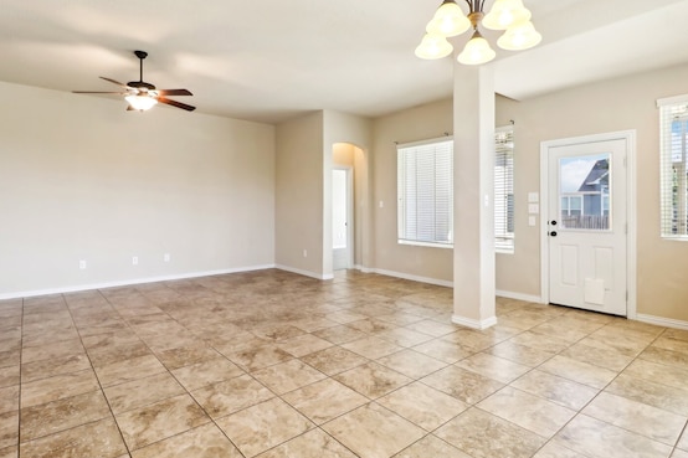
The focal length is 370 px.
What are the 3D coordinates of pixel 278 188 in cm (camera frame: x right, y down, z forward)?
(-138, -88, 786)

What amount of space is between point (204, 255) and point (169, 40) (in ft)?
13.8

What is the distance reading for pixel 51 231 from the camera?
555cm

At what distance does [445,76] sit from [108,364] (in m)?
4.90

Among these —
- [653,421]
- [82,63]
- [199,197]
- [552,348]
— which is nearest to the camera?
[653,421]

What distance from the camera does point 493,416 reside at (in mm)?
2424

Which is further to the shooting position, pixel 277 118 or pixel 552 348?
pixel 277 118

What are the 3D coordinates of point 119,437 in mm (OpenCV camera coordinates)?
(-1292, 1198, 2170)

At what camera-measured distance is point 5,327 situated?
4097 millimetres

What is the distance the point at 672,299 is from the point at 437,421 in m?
3.55

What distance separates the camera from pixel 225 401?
2573 mm

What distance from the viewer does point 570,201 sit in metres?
4.89

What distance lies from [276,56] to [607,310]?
5005mm

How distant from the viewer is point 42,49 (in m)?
3.97

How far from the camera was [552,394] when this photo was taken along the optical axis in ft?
8.91

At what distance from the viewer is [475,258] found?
4036mm

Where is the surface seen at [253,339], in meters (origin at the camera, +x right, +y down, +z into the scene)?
(-0.90, 1.10, 3.77)

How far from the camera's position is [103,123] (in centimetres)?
592

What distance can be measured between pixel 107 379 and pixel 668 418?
389 cm

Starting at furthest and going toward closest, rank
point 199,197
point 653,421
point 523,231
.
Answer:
point 199,197 → point 523,231 → point 653,421

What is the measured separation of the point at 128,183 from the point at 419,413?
589 centimetres

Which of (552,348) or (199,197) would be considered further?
(199,197)

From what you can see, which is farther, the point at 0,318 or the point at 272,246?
the point at 272,246
